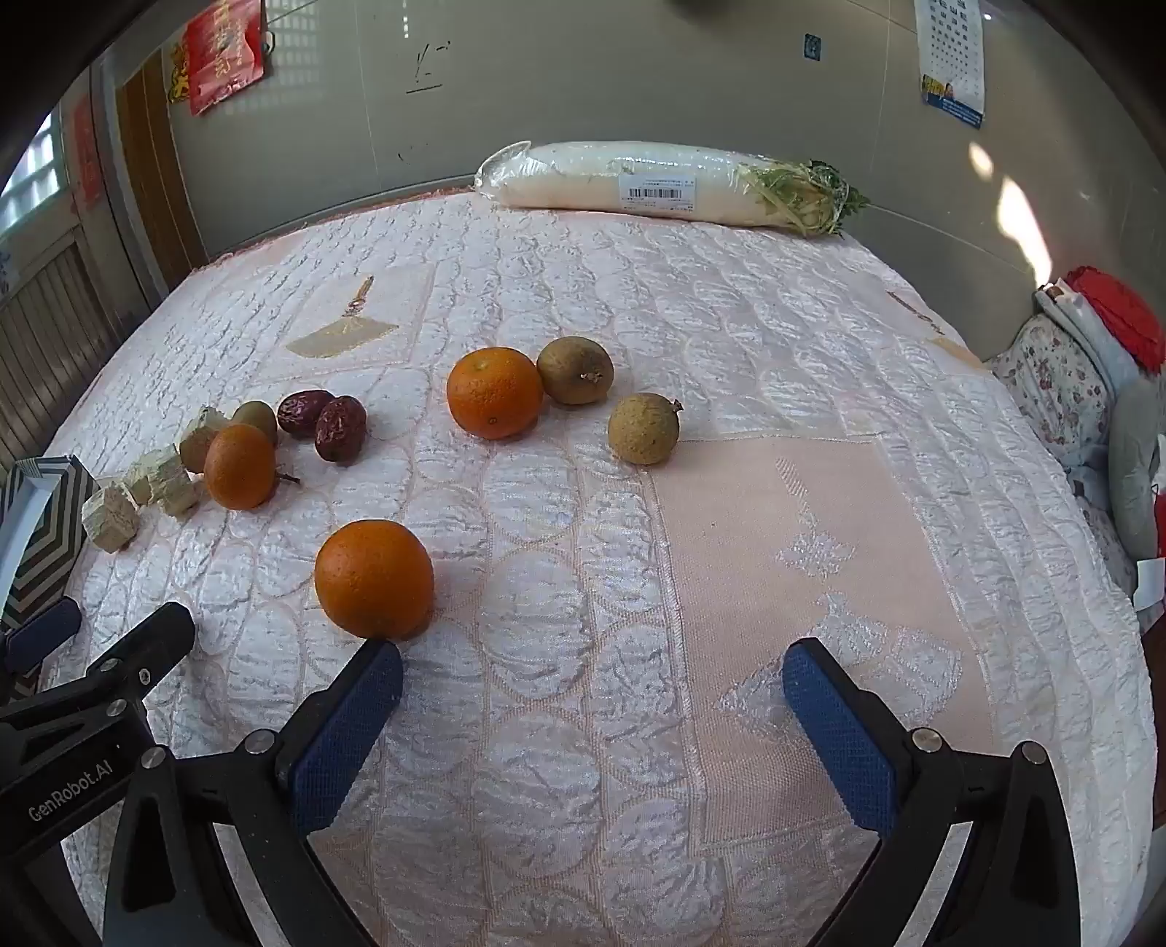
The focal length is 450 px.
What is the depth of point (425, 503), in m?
0.142
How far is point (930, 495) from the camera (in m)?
0.140
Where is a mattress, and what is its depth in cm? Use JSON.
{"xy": [528, 797], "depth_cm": 9.0}
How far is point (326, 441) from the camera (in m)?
0.146
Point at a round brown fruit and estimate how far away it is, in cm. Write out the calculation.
Location: (641, 425)
Opposite edges: (639, 464), (647, 393)
Size in pixels = √((647 − 639)² + (464 − 393)²) = 71 px
Real size ≈ 2.3 cm
Distance from the camera = focal length × real size / size in pixels = 450 × 2.3 / 71 = 14.6 cm
